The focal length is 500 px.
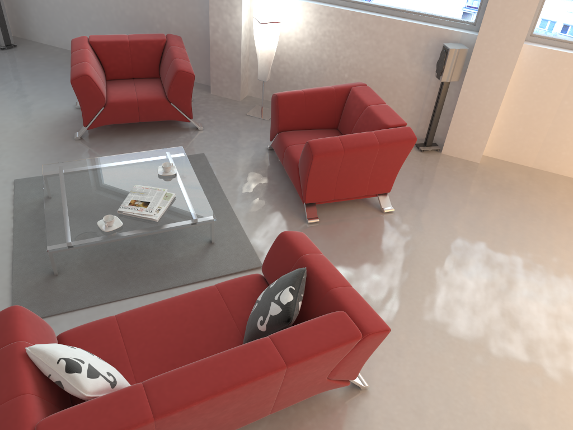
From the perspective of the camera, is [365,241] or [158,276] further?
[365,241]

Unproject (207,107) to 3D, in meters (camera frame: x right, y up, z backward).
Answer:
(-0.91, 1.24, -5.74)

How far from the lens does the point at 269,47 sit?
5.18 metres

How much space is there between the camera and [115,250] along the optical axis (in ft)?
12.3

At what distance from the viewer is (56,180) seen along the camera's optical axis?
391 cm

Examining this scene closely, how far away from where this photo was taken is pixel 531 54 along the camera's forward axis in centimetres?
464

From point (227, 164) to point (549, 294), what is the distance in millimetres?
2977

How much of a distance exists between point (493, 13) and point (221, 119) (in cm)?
289

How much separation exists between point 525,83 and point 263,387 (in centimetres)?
407

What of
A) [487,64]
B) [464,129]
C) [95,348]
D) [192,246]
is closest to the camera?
[95,348]

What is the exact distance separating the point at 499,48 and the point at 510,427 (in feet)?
10.8

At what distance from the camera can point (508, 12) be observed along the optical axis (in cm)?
435

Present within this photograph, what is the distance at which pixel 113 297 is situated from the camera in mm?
3377

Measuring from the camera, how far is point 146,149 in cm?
493

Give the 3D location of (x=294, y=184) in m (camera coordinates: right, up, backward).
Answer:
(0.07, 0.26, -4.30)

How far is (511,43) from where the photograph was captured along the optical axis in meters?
4.47

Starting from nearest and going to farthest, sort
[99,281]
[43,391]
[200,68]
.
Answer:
[43,391]
[99,281]
[200,68]

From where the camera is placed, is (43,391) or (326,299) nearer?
(43,391)

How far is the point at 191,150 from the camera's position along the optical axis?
4.97 m

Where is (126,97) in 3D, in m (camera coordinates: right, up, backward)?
(-1.59, 1.17, -4.91)

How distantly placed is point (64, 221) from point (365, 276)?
7.30ft

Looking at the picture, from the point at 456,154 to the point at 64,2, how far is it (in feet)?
17.1

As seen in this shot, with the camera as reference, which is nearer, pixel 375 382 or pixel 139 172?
pixel 375 382
